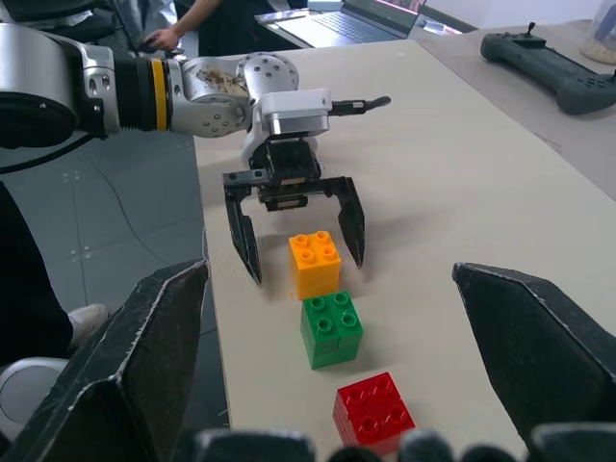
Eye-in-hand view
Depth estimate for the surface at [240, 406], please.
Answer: 9.2 in
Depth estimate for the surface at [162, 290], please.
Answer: 2.9 in
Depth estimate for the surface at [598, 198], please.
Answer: 14.7 in
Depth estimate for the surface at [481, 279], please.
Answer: 3.5 in
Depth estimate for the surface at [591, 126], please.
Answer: 18.6 in
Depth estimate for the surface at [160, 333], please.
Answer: 2.7 in
